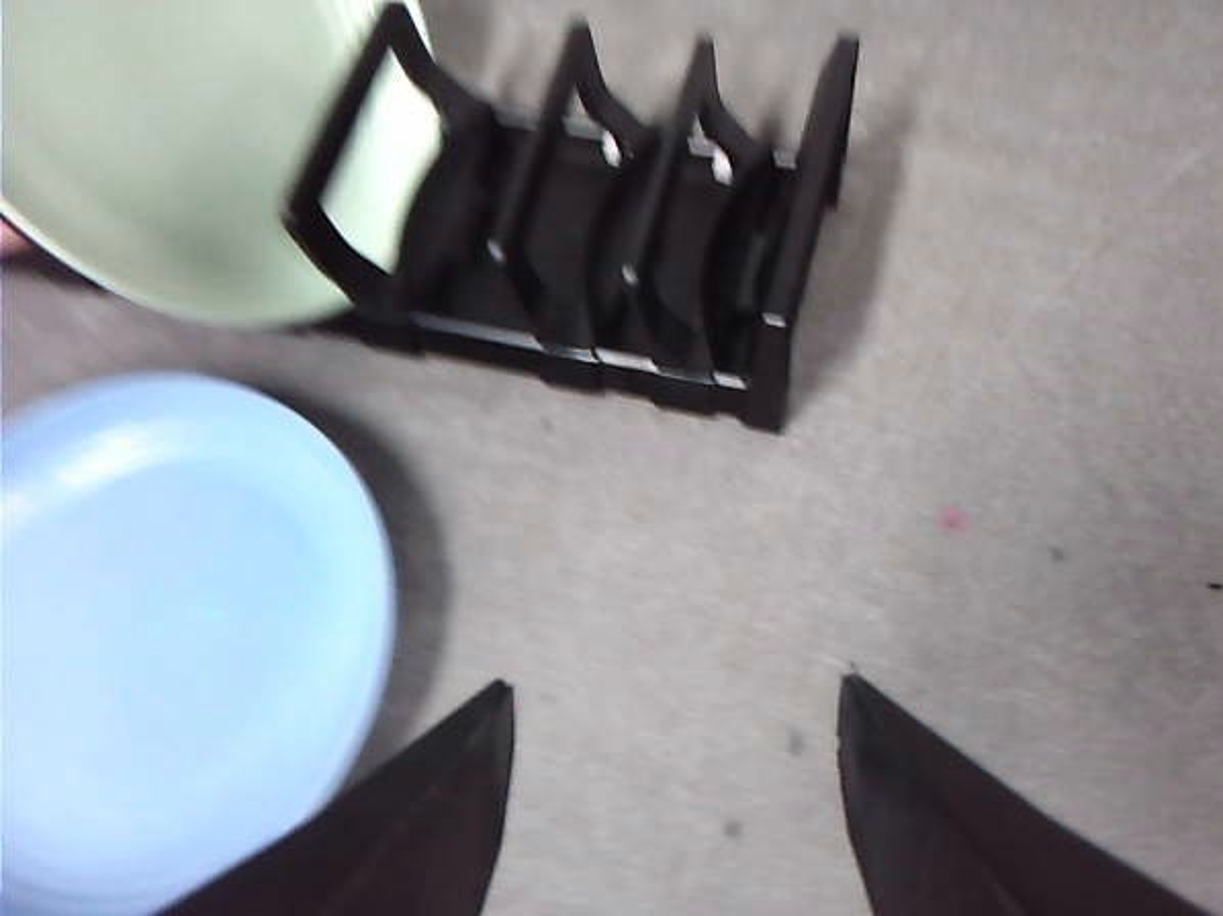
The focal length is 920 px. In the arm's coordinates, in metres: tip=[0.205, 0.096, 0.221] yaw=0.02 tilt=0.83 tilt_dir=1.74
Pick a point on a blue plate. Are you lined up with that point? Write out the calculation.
Blue plate: pixel (174, 636)
Where the gripper would land if it went straight down: (766, 838)
Gap right in the image ≈ -0.209 m
Gap up in the image ≈ 0.067 m
Image right, in the arm's axes = (cos(yaw), sin(yaw)) = (cos(0.02), sin(0.02)) = (1.000, 0.020)
Image up, in the arm's axes = (-sin(yaw), cos(yaw)) = (-0.020, 1.000)
Move = gap right · image right + gap up · image up = -0.209 · (1.000, 0.020) + 0.067 · (-0.020, 1.000) = (-0.210, 0.063) m
Target = tip + move = (0.205, 0.096) + (-0.210, 0.063) = (-0.005, 0.159) m
Length of the move = √((-0.210)² + 0.063²) = 0.219 m
Lined up (within 0.02 m)? 0.219 ≥ 0.02, so no
